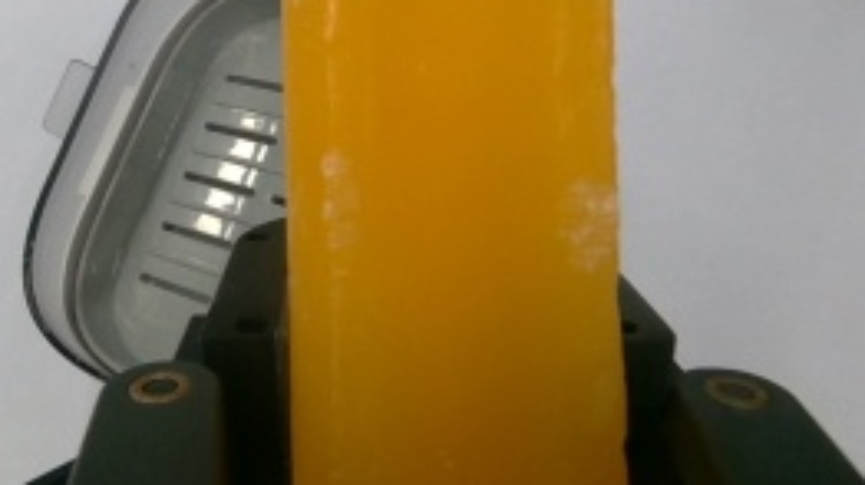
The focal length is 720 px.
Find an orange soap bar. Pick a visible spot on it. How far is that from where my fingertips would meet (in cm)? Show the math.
Where the fingertips would meet: at (391, 266), depth ≈ 10.8 cm
Orange soap bar: at (460, 476), depth ≈ 7.4 cm
Ahead = object depth − fingertip depth = 7.4 − 10.8 = -3.4 cm
Right of the fingertips ≈ 0.6 cm
Down from the fingertips ≈ 2.3 cm
Total distance = √(ahead² + right² + down²) = √((-3.4)² + 0.6² + 2.3²) = 4.1 cm
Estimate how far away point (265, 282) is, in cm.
9.7
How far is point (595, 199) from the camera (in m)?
0.075
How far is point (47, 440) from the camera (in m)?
0.231
